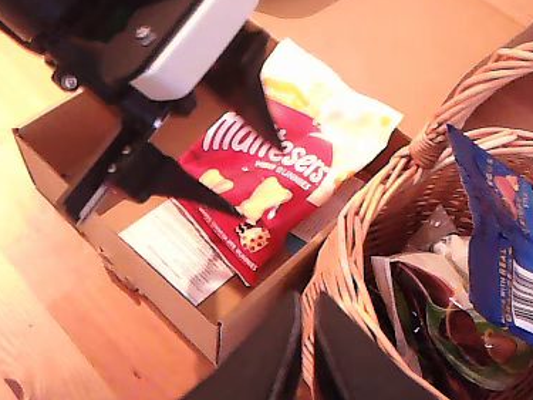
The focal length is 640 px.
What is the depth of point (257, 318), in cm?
39.4
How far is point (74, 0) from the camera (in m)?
0.279
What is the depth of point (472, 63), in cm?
52.9
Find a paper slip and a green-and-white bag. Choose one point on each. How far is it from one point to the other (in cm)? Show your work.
Paper slip: at (178, 251), depth ≈ 46.3 cm
Green-and-white bag: at (451, 322), depth ≈ 37.6 cm
Offset in the image plane ≈ 17.8 cm
Depth offset = 46.3 − 37.6 = 8.7 cm
Distance = √(offset in the image plane² + depth offset²) = √(17.8² + 8.7²) = 19.8 cm
